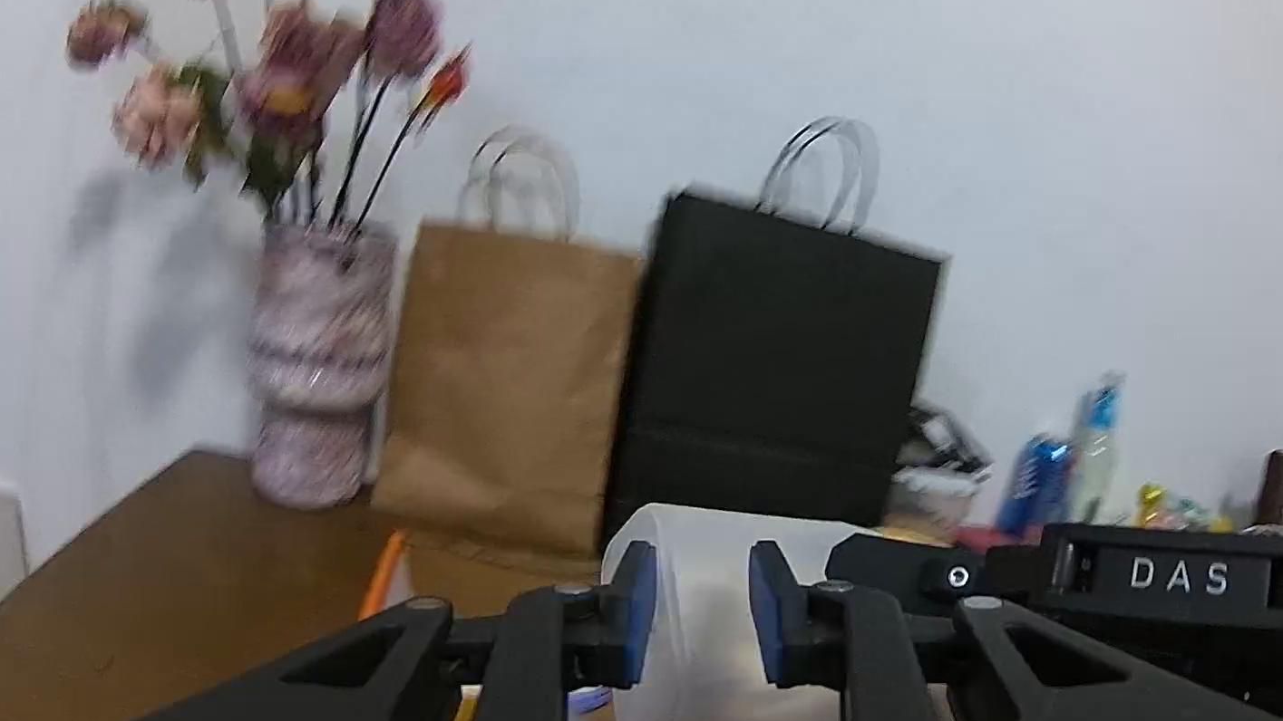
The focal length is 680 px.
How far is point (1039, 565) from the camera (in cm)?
11.9
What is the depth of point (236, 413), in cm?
57.3
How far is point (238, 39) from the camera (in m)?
0.479
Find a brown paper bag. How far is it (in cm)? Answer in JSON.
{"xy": [510, 378], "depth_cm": 56.3}
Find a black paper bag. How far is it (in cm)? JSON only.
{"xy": [783, 360], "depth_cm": 56.7}
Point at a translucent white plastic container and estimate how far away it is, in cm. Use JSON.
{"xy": [710, 603], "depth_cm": 14.3}
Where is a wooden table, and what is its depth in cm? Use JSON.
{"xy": [167, 559], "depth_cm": 35.7}
